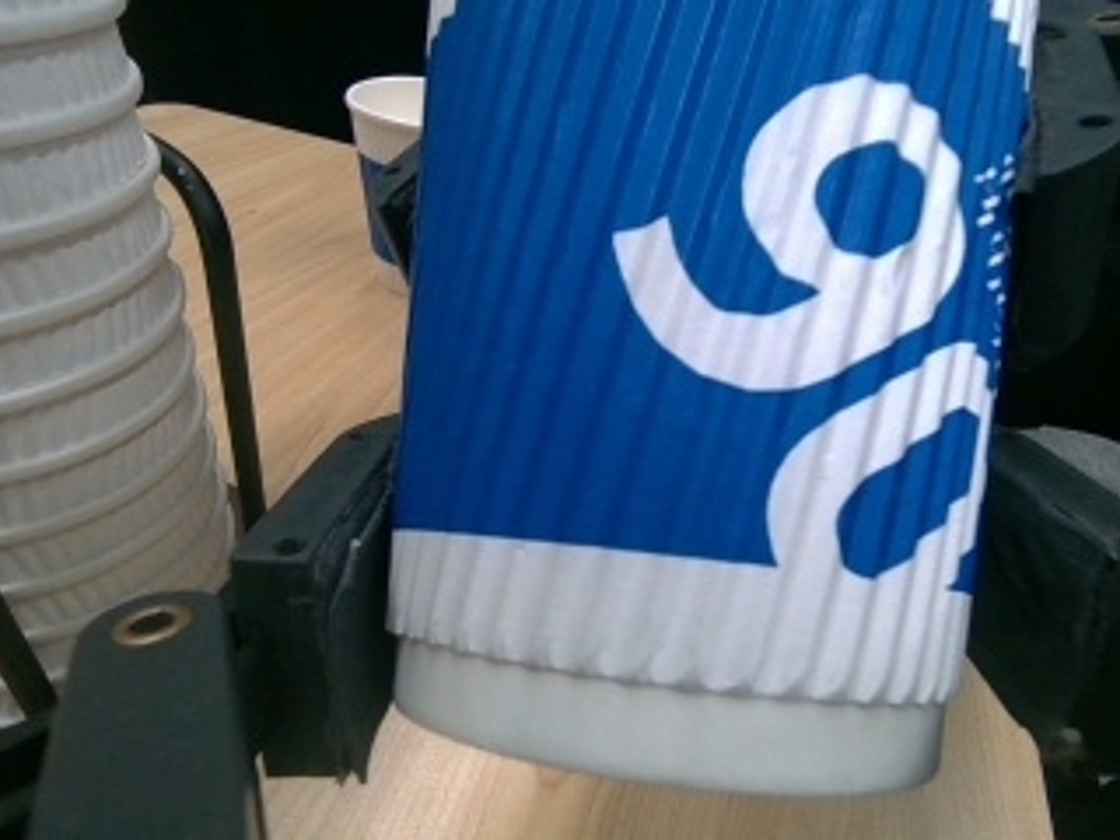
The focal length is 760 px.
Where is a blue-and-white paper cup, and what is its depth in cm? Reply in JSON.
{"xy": [715, 176], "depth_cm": 6.0}
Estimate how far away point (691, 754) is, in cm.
6.1
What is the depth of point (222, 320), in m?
0.17
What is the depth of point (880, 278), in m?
0.06
